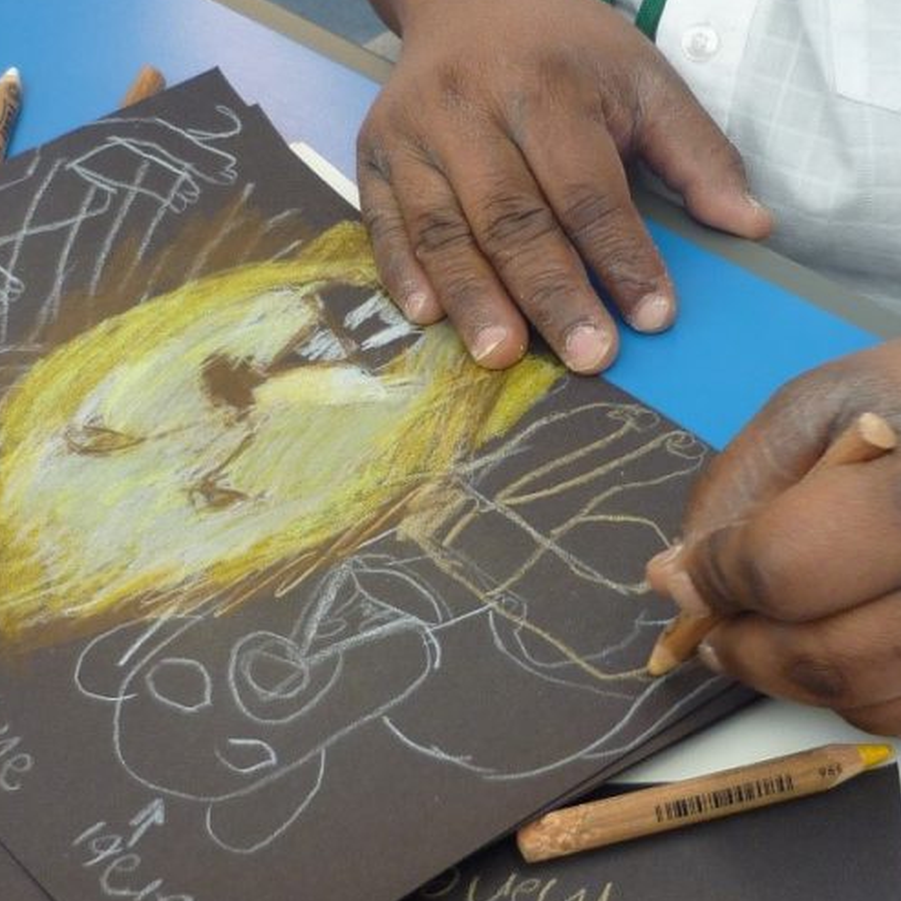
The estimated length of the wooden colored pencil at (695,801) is 8.9 centimeters.
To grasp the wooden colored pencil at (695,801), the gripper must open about 1.0 centimeters.
